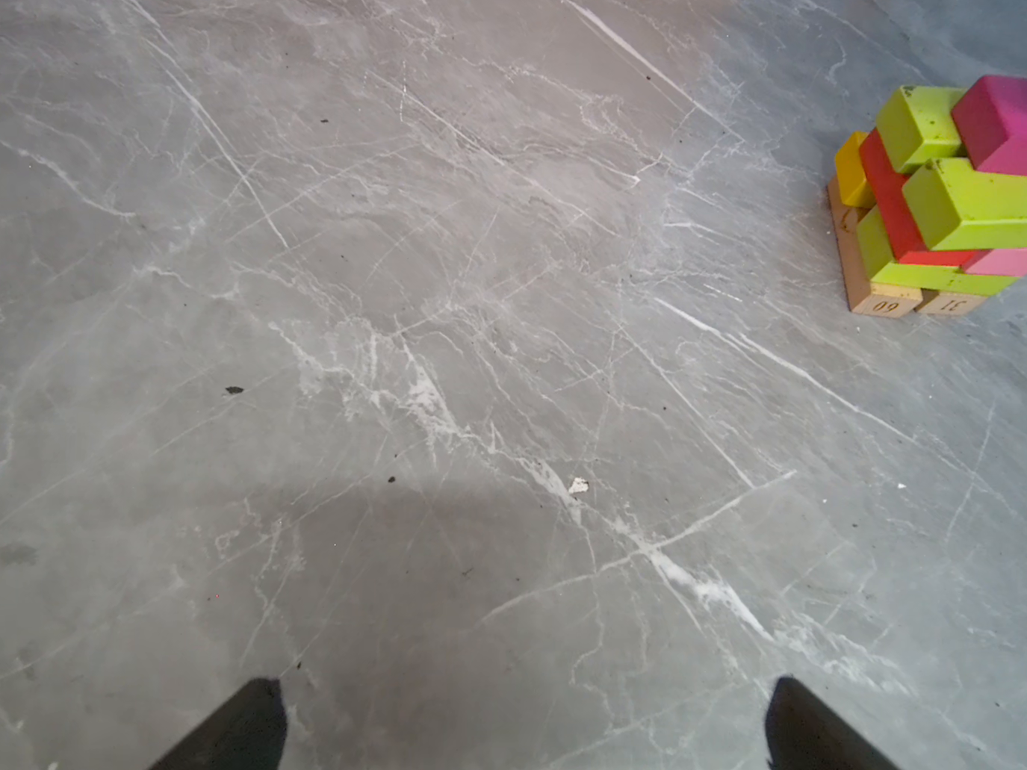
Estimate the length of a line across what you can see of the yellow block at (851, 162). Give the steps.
Actual size: about 3.2 cm
Edges: (849, 138), (857, 206)
Size in pixels = sqrt((857 - 849)^2 + (206 - 138)^2) = 68 px
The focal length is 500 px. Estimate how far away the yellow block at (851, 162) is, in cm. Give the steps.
Distance = focal length * actual size / size in pixels = 500 * 3.2 / 68 = 23.5 cm
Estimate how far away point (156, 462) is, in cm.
18.3
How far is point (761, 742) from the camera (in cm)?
17.1
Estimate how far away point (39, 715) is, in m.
0.153
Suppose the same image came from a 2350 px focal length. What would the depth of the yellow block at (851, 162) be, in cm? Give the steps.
Distance = focal length * actual size / size in pixels = 2350 * 3.2 / 68 = 110.6 cm
